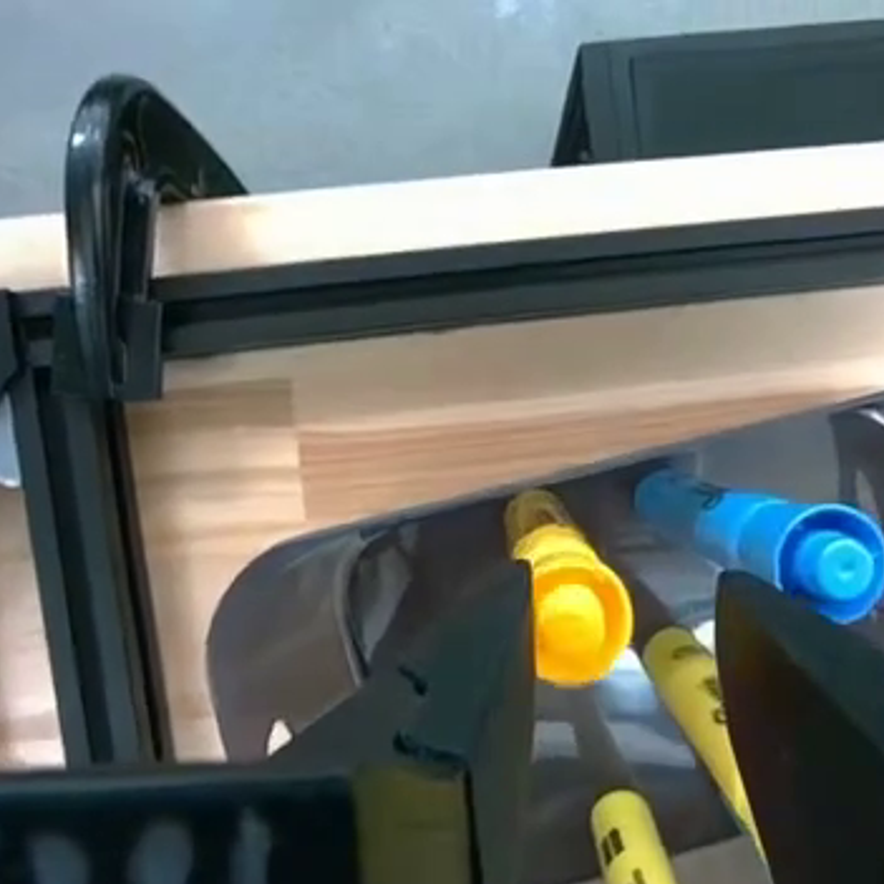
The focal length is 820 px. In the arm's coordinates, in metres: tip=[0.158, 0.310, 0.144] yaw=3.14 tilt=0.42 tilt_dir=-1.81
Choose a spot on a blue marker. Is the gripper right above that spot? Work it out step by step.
Blue marker: at (809, 545)
Spot straight below the gripper: (621, 593)
Offset right in the picture ~ 0.028 m
Offset up in the picture ~ 0.007 m
Picture right, in the arm's axes = (cos(yaw), sin(yaw)) = (cos(3.14), sin(3.14)) = (-1.000, 0.002)
Picture up, in the arm's axes = (-sin(yaw), cos(yaw)) = (-0.002, -1.000)
Move = offset right * picture right + offset up * picture up = 0.028 * (-1.000, 0.002) + 0.007 * (-0.002, -1.000) = (-0.028, -0.007) m
Goal = tip + move = (0.158, 0.310) + (-0.028, -0.007) = (0.130, 0.303) m
Distance to move = sqrt((-0.028)**2 + (-0.007)**2) = 0.029 m
Lined up (within 0.02 m)? 0.029 >= 0.02, so no
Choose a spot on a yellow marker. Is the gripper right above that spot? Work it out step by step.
Yellow marker: at (635, 860)
Spot straight below the gripper: (621, 593)
Offset right in the picture ~ 0.018 m
Offset up in the picture ~ -0.077 m
Picture right, in the arm's axes = (cos(yaw), sin(yaw)) = (cos(3.14), sin(3.14)) = (-1.000, 0.002)
Picture up, in the arm's axes = (-sin(yaw), cos(yaw)) = (-0.002, -1.000)
Move = offset right * picture right + offset up * picture up = 0.018 * (-1.000, 0.002) + (-0.077) * (-0.002, -1.000) = (-0.018, 0.077) m
Goal = tip + move = (0.158, 0.310) + (-0.018, 0.077) = (0.140, 0.387) m
Distance to move = sqrt((-0.018)**2 + 0.077**2) = 0.079 m
Lined up (within 0.02 m)? 0.079 >= 0.02, so no
